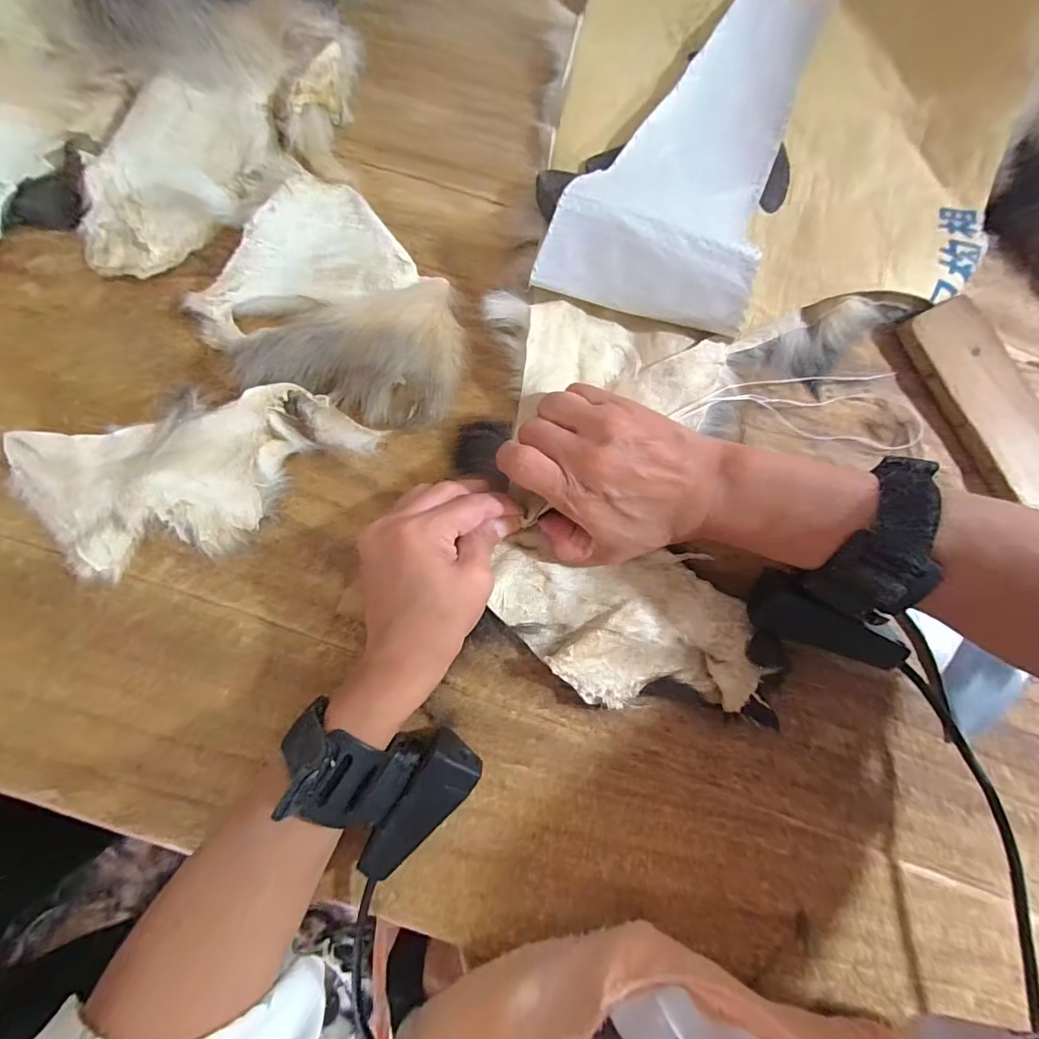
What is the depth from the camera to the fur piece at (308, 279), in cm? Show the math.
Edge pixels: (243, 228), (440, 421)
Physical size parallel to the image plane ≈ 16.1 cm
Size in the image = √((440 − 243)² + (421 − 228)²) = 276 px
Focal length ≈ 480 px
Distance = focal length × physical size / size in the image = 480 × 16.1 / 276 = 28.0 cm
